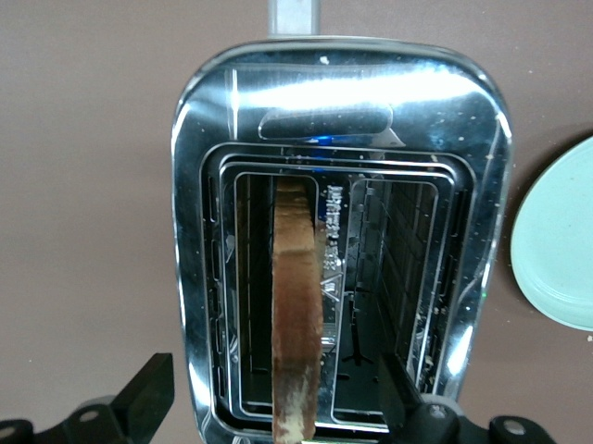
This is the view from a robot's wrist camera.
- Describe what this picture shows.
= A robot gripper is above a shiny silver toaster with a slice of bread in its left slot, next to a pale green plate on a brown surface.
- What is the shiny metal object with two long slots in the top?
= A toaster
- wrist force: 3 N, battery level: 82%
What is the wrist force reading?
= 3 N
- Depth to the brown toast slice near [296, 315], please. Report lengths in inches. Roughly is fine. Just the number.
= 5
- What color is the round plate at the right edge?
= The plate is a pale mint green.
